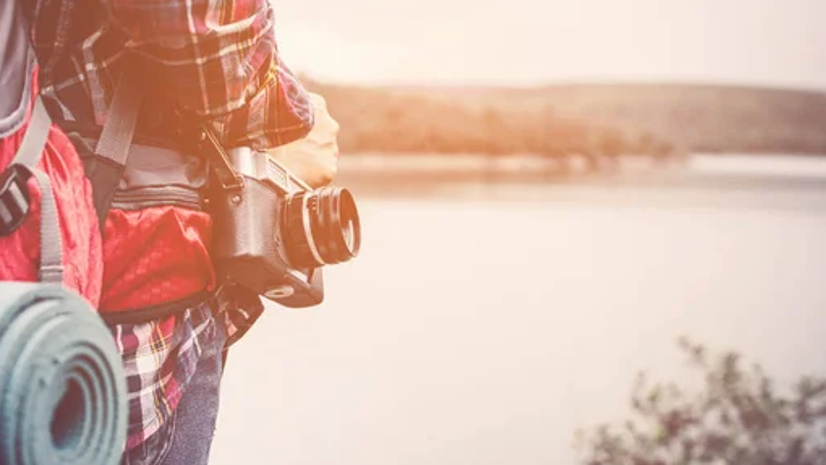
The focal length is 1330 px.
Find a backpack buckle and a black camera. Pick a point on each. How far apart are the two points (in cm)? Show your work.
Backpack buckle: at (7, 201), depth ≈ 83.7 cm
Black camera: at (279, 229), depth ≈ 109.5 cm
Gap across the image ≈ 16.0 cm
Depth gap = 109.5 − 83.7 = 25.8 cm
Distance = √(gap across the image² + depth gap²) = √(16.0² + 25.8²) = 30.4 cm
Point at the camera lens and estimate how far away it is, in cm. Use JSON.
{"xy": [321, 227], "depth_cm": 109.8}
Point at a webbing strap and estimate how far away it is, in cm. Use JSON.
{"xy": [47, 198], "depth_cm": 86.4}
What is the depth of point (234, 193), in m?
1.054
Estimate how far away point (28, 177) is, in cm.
85.2
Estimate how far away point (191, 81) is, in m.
0.955
